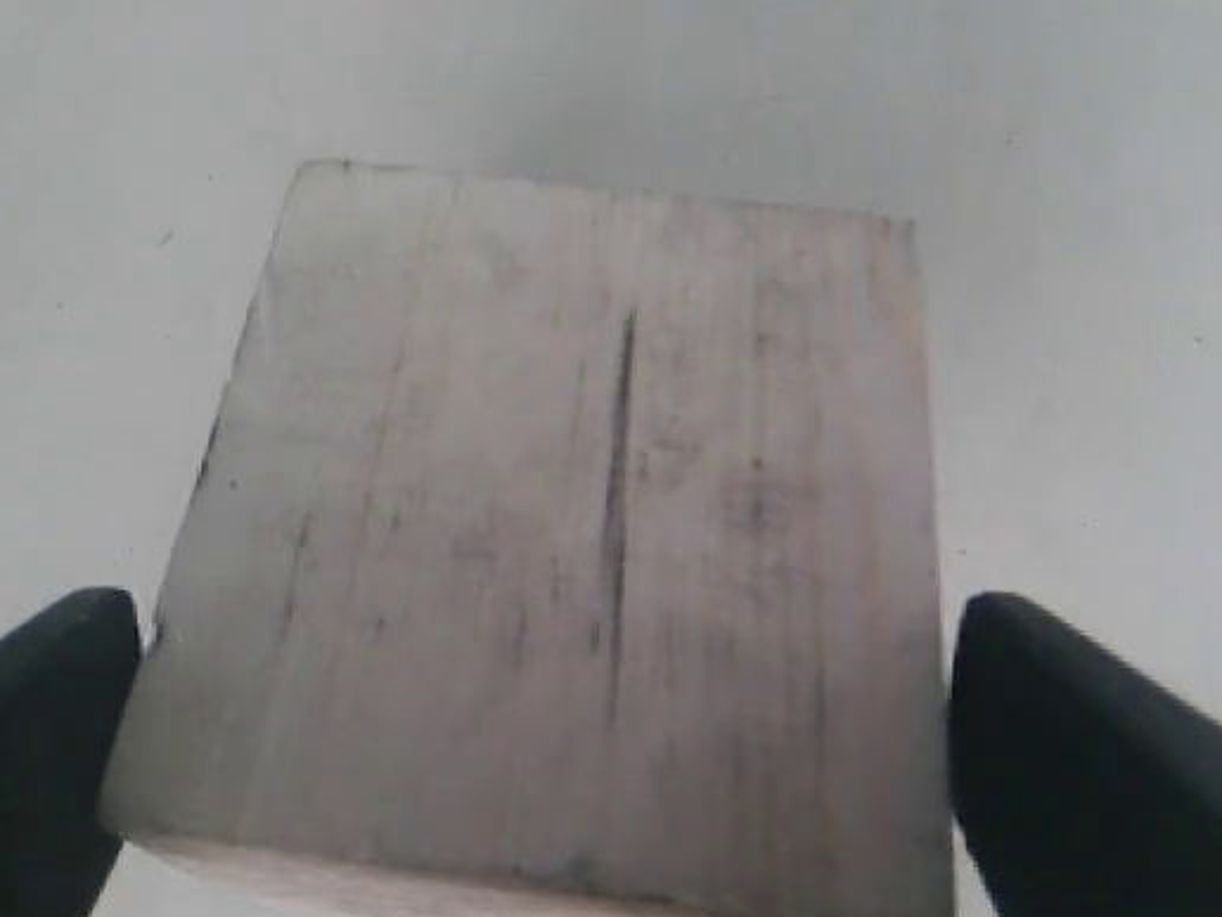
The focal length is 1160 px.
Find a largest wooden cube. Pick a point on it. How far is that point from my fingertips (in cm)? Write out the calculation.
Where the fingertips would meet: pixel (540, 659), depth ≈ 12.0 cm
Largest wooden cube: pixel (574, 515), depth ≈ 12.1 cm
Ahead = object depth − fingertip depth = 12.1 − 12.0 = 0.1 cm
Right of the fingertips ≈ 0.3 cm
Down from the fingertips ≈ -1.5 cm
Straight-line distance = √(ahead² + right² + down²) = √(0.1² + 0.3² + (-1.5)²) = 1.5 cm
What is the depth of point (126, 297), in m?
0.233
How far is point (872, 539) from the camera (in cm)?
12.0
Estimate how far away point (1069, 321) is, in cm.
23.0
